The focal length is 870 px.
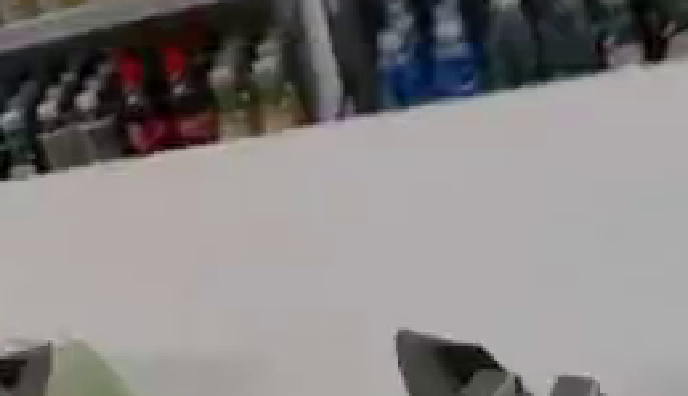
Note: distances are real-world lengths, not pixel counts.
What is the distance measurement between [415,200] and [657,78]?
160 millimetres

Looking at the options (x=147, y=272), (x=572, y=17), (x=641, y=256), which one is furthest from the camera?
(x=572, y=17)

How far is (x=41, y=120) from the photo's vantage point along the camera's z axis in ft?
4.282

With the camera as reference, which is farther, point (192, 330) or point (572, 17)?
point (572, 17)

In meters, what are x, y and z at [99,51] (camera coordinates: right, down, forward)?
(-0.431, -0.257, 1.478)

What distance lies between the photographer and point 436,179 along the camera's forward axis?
462mm

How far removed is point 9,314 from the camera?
0.429m

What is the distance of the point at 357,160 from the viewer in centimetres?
49.4

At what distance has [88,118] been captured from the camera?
1303 mm

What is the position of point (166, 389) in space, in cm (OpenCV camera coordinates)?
(-7.5, 8.0, 36.1)

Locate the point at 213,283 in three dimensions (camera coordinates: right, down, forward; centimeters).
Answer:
(-6.4, 4.1, 41.9)

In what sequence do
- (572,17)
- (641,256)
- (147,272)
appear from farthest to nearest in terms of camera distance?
1. (572,17)
2. (147,272)
3. (641,256)

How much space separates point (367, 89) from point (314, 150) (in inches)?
29.58

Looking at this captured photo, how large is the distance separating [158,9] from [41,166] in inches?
13.73

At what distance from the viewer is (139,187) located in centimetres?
52.0

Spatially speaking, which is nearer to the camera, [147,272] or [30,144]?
[147,272]

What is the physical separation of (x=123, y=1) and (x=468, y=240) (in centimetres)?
92.7

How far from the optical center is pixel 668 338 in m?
0.336

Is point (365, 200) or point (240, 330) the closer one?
point (240, 330)

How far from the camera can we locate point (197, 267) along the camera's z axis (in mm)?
433

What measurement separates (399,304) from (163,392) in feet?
0.350

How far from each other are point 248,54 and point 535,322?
41.78 inches

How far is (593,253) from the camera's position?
1.260 feet
